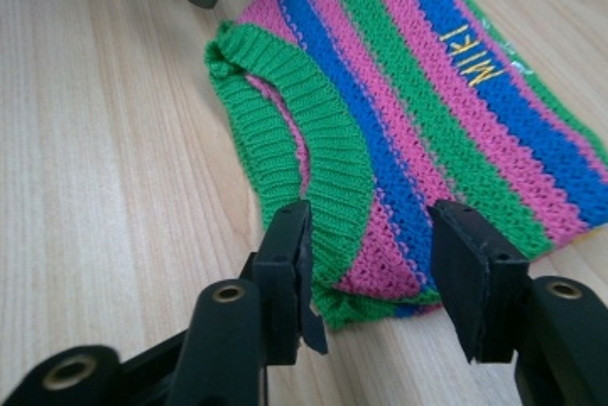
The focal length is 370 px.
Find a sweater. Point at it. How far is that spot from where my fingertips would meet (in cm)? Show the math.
Where the fingertips would meet: at (371, 224), depth ≈ 11.2 cm
Sweater: at (456, 134), depth ≈ 15.1 cm
Ahead = object depth - fingertip depth = 15.1 - 11.2 = 3.9 cm
Right of the fingertips ≈ 3.8 cm
Down from the fingertips ≈ -3.5 cm
Distance = sqrt(ahead^2 + right^2 + down^2) = sqrt(3.9^2 + 3.8^2 + (-3.5)^2) = 6.5 cm
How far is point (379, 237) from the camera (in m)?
0.117
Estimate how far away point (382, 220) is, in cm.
12.1
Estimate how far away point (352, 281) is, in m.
0.108
